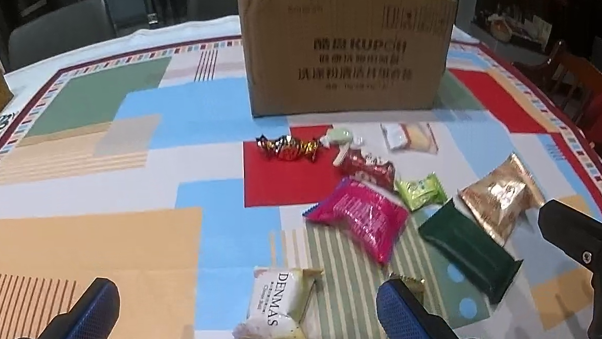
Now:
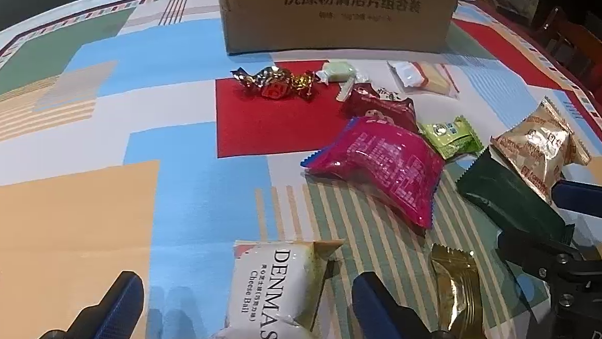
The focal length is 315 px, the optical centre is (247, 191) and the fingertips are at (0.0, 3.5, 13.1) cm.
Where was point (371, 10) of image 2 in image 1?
[369, 80]
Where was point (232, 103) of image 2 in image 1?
[256, 163]
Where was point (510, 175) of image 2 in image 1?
[467, 221]
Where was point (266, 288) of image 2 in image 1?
[272, 295]
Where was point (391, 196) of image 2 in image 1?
[362, 240]
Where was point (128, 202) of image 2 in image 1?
[180, 236]
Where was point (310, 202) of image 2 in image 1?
[307, 242]
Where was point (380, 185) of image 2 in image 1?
[354, 232]
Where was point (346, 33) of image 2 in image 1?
[348, 99]
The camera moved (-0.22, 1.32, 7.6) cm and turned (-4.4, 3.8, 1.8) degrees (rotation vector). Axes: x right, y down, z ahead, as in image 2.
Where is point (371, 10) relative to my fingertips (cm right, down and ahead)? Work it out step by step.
Match in image 1: (369, 80)
Lens distortion: too large to triangulate
Estimated depth ≈ 23.0 cm
Right of the camera ≈ 11.0 cm
Down from the camera ≈ -16.0 cm
From the fingertips = (right, down, depth) − fingertips = (11.0, -16.0, 23.0) − (0.0, 3.5, 13.1) = (11.0, -19.5, 9.9) cm
Between the fingers? no
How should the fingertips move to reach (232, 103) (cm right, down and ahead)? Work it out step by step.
Match in image 1: (256, 163)
Lens distortion: too large to triangulate
Estimated depth ≈ 21.6 cm
Right of the camera ≈ -1.0 cm
Down from the camera ≈ -6.2 cm
From the fingertips = (right, down, depth) − fingertips = (-1.0, -6.2, 21.6) − (0.0, 3.5, 13.1) = (-1.0, -9.7, 8.5) cm
Between the fingers? no
